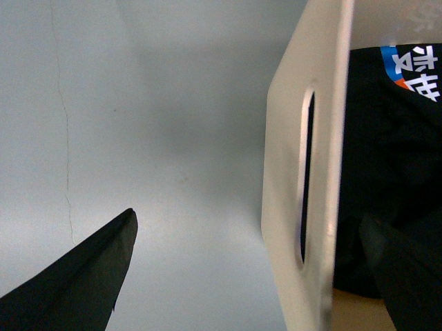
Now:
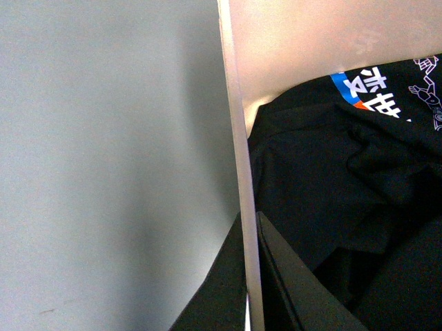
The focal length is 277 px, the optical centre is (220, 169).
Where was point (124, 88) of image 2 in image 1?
out of view
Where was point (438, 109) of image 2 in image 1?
out of view
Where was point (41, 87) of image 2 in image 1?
out of view
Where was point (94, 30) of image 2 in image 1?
out of view
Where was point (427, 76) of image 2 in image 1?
out of view
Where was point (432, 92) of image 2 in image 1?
out of view
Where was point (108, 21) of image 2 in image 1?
out of view
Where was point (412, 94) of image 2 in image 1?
out of view
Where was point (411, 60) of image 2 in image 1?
out of view
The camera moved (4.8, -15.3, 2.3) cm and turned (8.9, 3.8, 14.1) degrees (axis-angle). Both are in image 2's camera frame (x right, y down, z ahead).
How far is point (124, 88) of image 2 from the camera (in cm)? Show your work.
In image 1: out of view, so can't triangulate
Depth ≈ 29.5 cm
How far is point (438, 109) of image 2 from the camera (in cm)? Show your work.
In image 1: out of view, so can't triangulate
Depth ≈ 24.1 cm
